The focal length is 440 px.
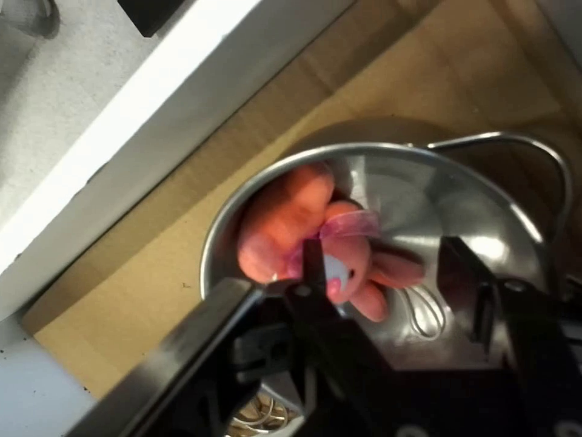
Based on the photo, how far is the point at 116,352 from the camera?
27.4 cm

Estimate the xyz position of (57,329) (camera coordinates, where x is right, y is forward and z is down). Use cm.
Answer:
(-14.2, 28.0, 6.8)

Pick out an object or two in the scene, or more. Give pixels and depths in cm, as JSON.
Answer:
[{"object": "pink plush bunny", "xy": [347, 258], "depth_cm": 17.6}]

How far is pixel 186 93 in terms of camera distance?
13.0cm

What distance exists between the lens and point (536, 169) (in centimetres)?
16.2

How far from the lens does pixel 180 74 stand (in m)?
0.119

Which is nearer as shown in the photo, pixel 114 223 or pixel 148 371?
pixel 148 371

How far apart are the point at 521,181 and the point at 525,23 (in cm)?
5.6

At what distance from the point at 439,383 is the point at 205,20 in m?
0.100

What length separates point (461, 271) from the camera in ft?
0.446

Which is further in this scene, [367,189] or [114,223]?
[114,223]

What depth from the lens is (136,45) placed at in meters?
0.740

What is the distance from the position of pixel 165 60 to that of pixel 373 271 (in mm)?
116

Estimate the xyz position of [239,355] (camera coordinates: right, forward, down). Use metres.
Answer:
(-0.012, 0.106, 0.033)

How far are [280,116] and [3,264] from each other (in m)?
0.121

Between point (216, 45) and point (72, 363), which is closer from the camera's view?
point (216, 45)

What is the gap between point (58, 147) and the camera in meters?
0.875

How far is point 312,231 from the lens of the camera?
7.13 inches
